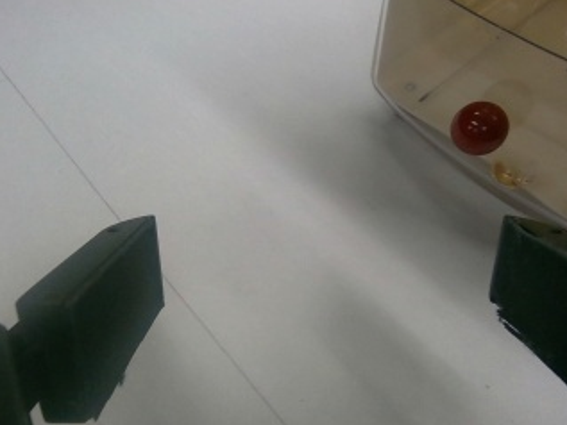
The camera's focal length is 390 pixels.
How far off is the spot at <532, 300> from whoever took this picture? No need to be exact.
8 centimeters.
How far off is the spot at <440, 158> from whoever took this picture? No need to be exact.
18 centimeters.
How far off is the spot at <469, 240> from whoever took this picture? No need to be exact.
16 centimeters.
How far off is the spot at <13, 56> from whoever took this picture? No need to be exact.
25 centimeters.
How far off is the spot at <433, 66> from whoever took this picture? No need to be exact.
19 centimeters.
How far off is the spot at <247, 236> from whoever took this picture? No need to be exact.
17 centimeters.
